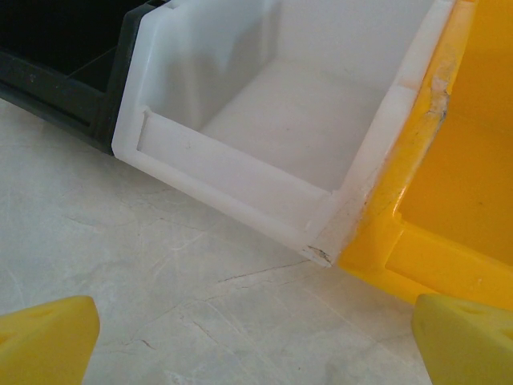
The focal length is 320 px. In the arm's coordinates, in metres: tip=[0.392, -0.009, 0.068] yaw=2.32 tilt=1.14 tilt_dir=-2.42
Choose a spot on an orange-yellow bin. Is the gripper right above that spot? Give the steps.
Orange-yellow bin: pixel (426, 216)
Going straight down, the gripper lands at: (247, 353)
Error right in the image ≈ 0.099 m
Error up in the image ≈ 0.068 m
Image right, in the arm's axes = (cos(yaw), sin(yaw)) = (cos(2.32), sin(2.32)) = (-0.681, 0.732)
Image up, in the arm's axes = (-sin(yaw), cos(yaw)) = (-0.732, -0.681)
Move = error right × image right + error up × image up = 0.099 × (-0.681, 0.732) + 0.068 × (-0.732, -0.681) = (-0.117, 0.026) m
Goal = tip + move = (0.392, -0.009) + (-0.117, 0.026) = (0.275, 0.017) m
Length of the move = √((-0.117)² + 0.026²) = 0.120 m
Lined up (within 0.02 m)? 0.120 ≥ 0.02, so no
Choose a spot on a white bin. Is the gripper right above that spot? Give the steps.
White bin: pixel (268, 107)
Going straight down, the gripper lands at: (247, 353)
Error right in the image ≈ 0.014 m
Error up in the image ≈ 0.162 m
Image right, in the arm's axes = (cos(yaw), sin(yaw)) = (cos(2.32), sin(2.32)) = (-0.681, 0.732)
Image up, in the arm's axes = (-sin(yaw), cos(yaw)) = (-0.732, -0.681)
Move = error right × image right + error up × image up = 0.014 × (-0.681, 0.732) + 0.162 × (-0.732, -0.681) = (-0.128, -0.100) m
Goal = tip + move = (0.392, -0.009) + (-0.128, -0.100) = (0.264, -0.109) m
Length of the move = √((-0.128)² + (-0.100)²) = 0.162 m
Lined up (within 0.02 m)? 0.162 ≥ 0.02, so no
